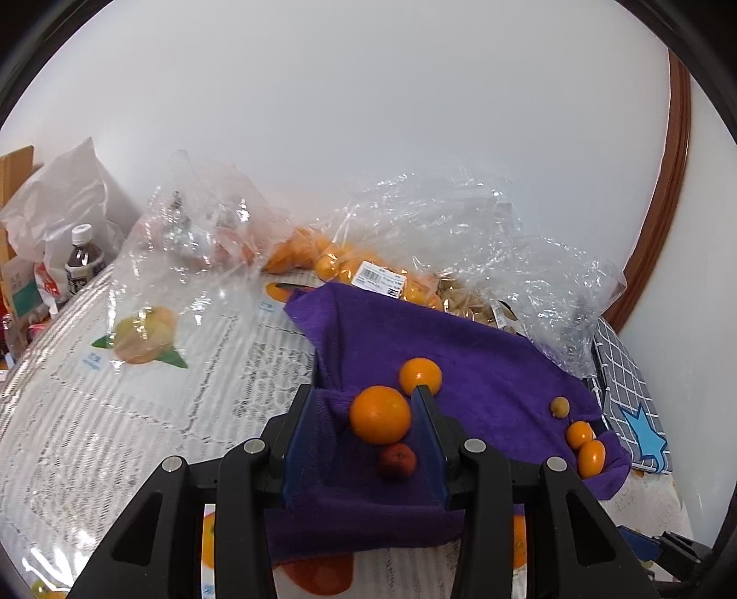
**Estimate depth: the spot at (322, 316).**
22 centimeters.

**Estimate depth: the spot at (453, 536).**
12 centimeters.

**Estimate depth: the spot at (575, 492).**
5 centimeters.

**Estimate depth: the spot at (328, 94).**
30 centimeters.

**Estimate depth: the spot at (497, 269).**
36 centimeters.

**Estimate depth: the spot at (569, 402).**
28 centimeters.

